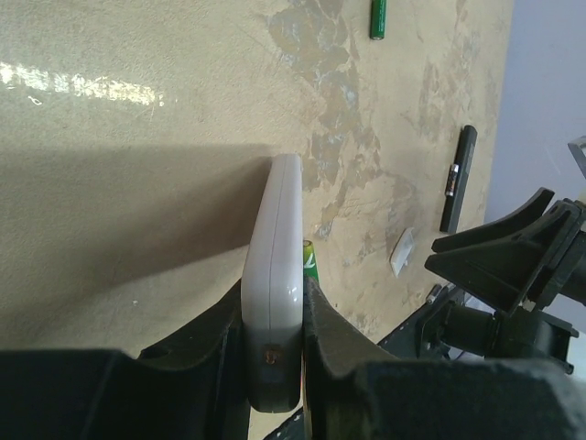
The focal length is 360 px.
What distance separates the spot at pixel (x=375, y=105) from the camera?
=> Close to 0.299 meters.
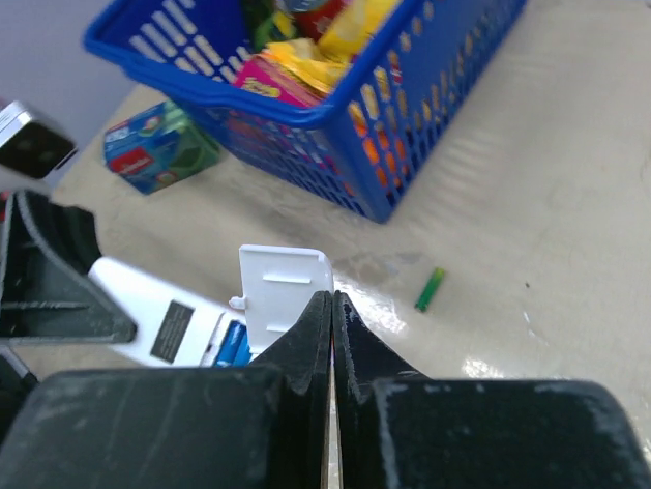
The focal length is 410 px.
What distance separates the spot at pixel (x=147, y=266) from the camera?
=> Close to 0.507 meters.
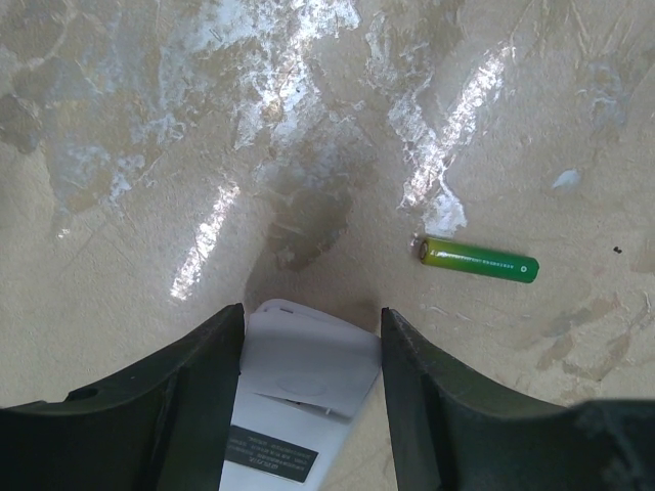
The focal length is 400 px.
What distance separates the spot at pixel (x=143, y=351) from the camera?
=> Close to 0.165 meters.
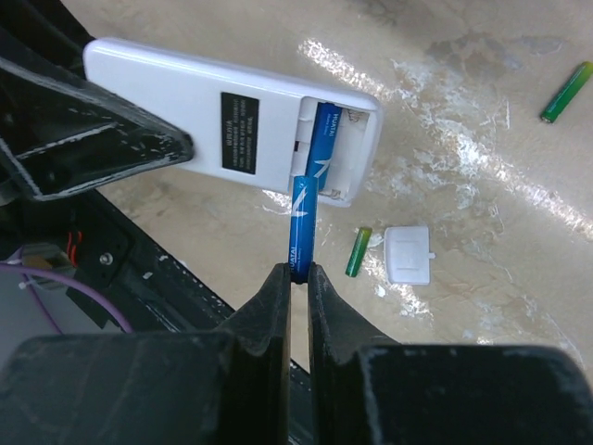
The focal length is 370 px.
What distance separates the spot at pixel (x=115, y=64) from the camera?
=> Close to 0.153 meters.
